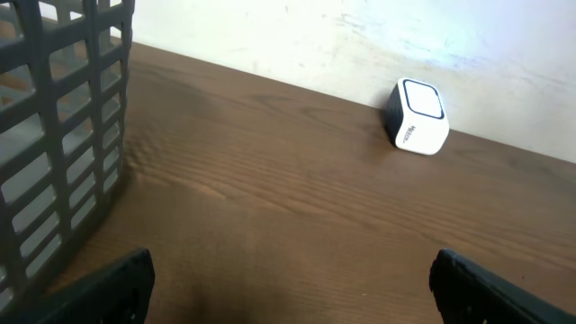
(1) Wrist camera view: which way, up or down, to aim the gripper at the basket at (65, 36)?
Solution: Needs to go up.
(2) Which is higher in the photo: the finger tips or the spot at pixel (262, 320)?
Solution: In the photo, the finger tips appear higher than the spot at pixel (262, 320).
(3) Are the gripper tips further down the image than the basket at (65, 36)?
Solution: Yes.
